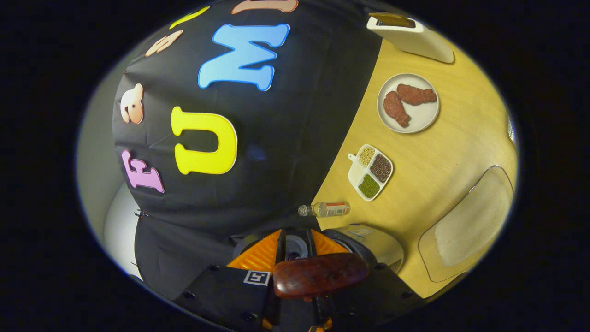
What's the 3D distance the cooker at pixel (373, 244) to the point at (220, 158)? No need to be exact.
Roughly 62 cm
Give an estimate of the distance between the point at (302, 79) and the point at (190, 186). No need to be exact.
Roughly 79 cm
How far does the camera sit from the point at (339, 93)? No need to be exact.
Roughly 49 cm
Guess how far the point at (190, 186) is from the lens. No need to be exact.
Roughly 66 cm
